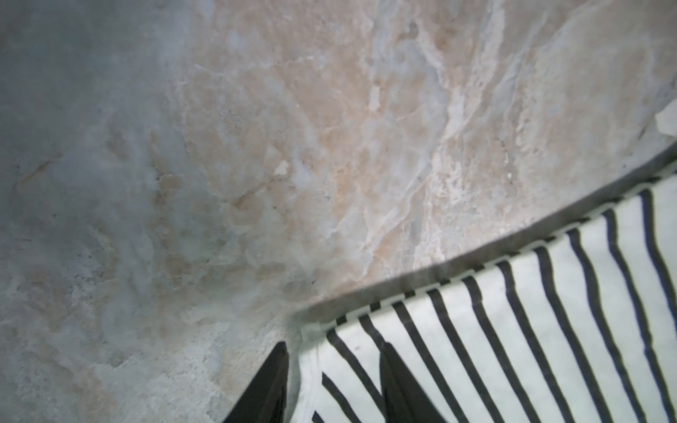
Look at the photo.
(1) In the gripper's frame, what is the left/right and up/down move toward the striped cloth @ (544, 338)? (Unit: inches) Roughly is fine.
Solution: right: 5 in and down: 1 in
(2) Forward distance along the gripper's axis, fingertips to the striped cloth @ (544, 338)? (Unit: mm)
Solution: 25 mm
